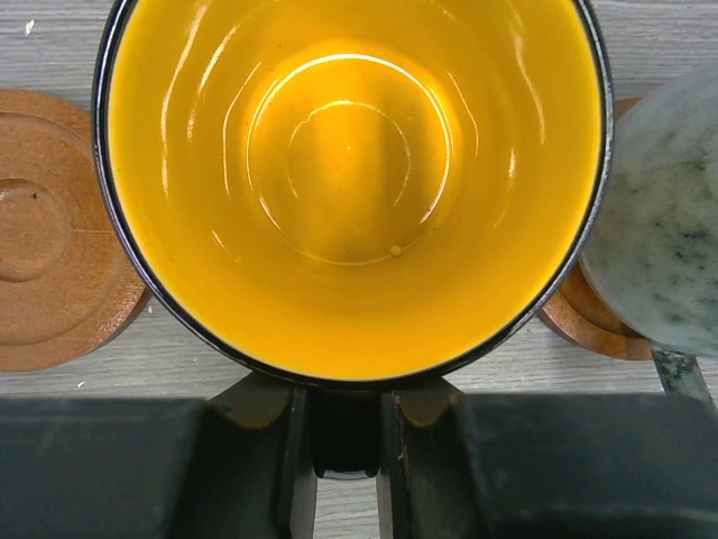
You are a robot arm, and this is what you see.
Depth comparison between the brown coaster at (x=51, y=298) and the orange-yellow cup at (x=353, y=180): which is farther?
The brown coaster
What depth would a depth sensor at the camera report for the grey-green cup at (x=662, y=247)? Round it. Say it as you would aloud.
Twelve centimetres
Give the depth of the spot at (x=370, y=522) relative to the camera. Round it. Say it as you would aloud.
Nineteen centimetres
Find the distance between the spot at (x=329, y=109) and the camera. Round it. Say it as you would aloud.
Thirteen centimetres
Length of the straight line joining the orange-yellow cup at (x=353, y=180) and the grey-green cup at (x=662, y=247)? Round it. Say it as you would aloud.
Nine centimetres
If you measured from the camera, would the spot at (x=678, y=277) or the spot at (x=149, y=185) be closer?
The spot at (x=149, y=185)
